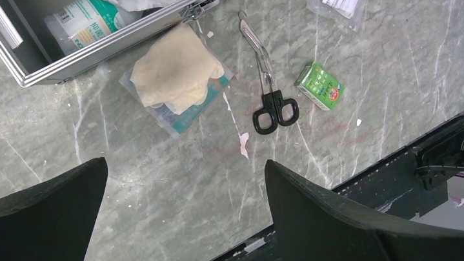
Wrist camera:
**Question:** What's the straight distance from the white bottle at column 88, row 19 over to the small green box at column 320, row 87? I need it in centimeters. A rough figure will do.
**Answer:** Taking depth into account, the white bottle and the small green box are 26cm apart.

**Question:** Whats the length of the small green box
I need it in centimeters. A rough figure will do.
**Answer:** Tip to tip, the small green box measures about 6cm.

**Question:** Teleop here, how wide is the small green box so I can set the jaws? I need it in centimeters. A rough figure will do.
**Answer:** In reality, the small green box is 4cm wide.

